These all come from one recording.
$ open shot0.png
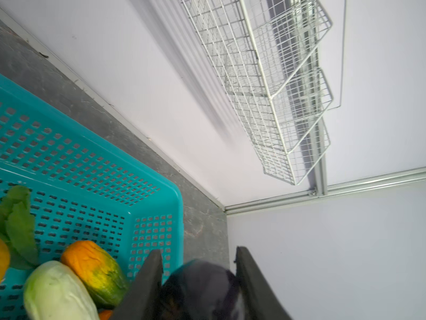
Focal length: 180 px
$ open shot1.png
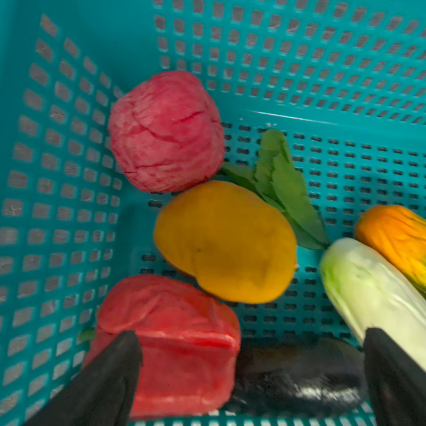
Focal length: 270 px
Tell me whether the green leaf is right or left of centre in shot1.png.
right
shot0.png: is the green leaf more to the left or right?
left
